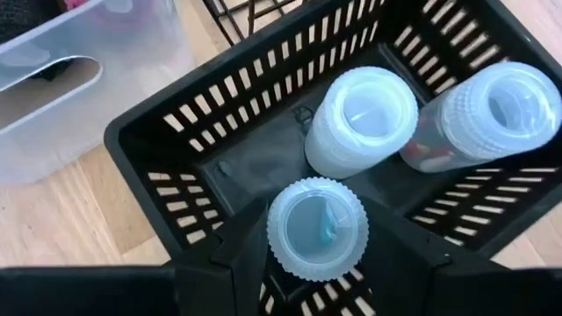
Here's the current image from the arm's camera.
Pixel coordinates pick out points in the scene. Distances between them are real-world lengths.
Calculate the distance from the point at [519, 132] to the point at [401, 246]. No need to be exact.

6 centimetres

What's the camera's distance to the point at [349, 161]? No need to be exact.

11 centimetres

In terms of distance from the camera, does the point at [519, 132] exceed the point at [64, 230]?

no

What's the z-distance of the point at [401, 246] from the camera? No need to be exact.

7 centimetres

